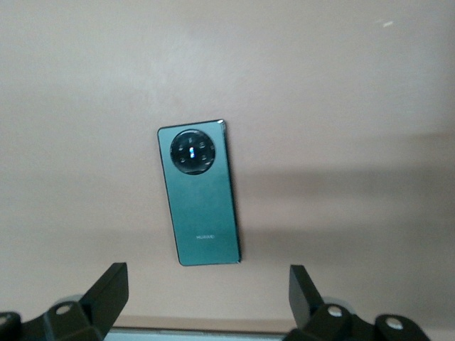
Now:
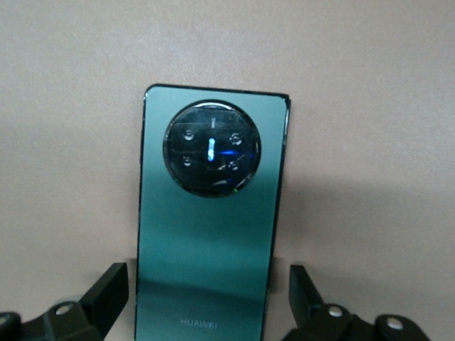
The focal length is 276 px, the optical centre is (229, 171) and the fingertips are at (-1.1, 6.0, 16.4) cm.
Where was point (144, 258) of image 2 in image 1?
[173, 210]
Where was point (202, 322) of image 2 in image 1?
[207, 235]
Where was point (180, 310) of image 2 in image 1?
[195, 232]
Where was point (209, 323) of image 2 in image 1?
[210, 235]
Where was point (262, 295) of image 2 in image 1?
[233, 225]
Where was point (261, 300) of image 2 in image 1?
[233, 227]
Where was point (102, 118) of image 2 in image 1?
[139, 148]
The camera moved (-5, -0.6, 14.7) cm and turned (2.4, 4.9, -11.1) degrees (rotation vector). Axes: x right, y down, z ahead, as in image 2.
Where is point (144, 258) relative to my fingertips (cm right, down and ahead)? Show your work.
Same point in image 1: (173, 210)
Lens distortion: small
Corrected for the turn = (173, 210) rotated by (-2.4, -4.9, 11.1) degrees = (140, 209)
Shift in y = 209 − 258 = -49 px
Pixels from centre = 209 − 171 = 38 px
Depth = (focal length × move down − pixels from centre × move ahead) ÷ shift = (276 × (-0.6) − 38 × 14.7) ÷ (-49) = (-165.6 − 558.6) ÷ (-49) = -724.2 ÷ (-49) = 14.8 cm
Right of the camera = (x − centre x) × depth ÷ focal length = (144 − 229) × 14.8 ÷ 276 = -4.6 cm
Down from the camera = (y − centre y) × depth ÷ focal length = (258 − 171) × 14.8 ÷ 276 = 4.7 cm
Offset = (right, down, depth) − fingertips = (-4.6, 4.7, 14.8) − (-1.1, 6.0, 16.4) = (-3.5, -1.3, -1.6) cm
Would the fingertips close on that exact spot? maybe
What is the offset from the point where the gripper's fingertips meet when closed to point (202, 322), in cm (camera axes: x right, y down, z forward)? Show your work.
Same point in image 1: (207, 235)
Lens distortion: small
Corrected for the turn = (207, 235) rotated by (-2.4, -4.9, 11.1) degrees = (169, 240)
Shift in y = 240 − 322 = -82 px
Pixels from centre = 240 − 171 = 69 px
Depth = (focal length × move down − pixels from centre × move ahead) ÷ shift = (276 × (-0.6) − 69 × 14.7) ÷ (-82) = (-165.6 − 1014.3) ÷ (-82) = -1179.9 ÷ (-82) = 14.4 cm
Right of the camera = (x − centre x) × depth ÷ focal length = (202 − 229) × 14.4 ÷ 276 = -1.4 cm
Down from the camera = (y − centre y) × depth ÷ focal length = (322 − 171) × 14.4 ÷ 276 = 7.9 cm
Offset = (right, down, depth) − fingertips = (-1.4, 7.9, 14.4) − (-1.1, 6.0, 16.4) = (-0.3, 1.9, -2.0) cm
Would the fingertips close on that exact spot? maybe
